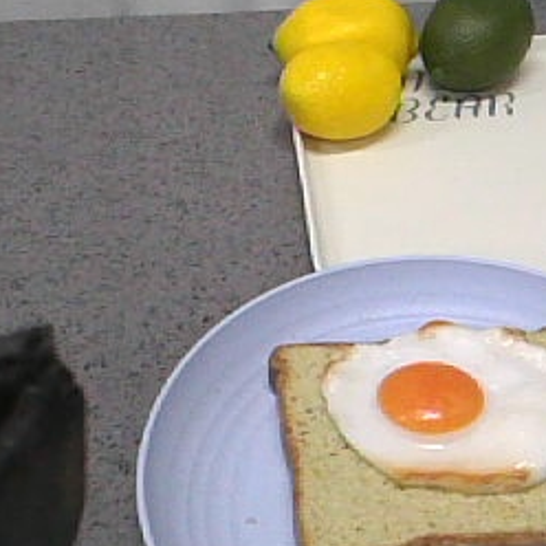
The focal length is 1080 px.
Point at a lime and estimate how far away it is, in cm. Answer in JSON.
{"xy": [476, 34], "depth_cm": 65.4}
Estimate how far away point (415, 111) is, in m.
0.667
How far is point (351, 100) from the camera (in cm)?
60.2
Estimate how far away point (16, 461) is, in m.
0.093
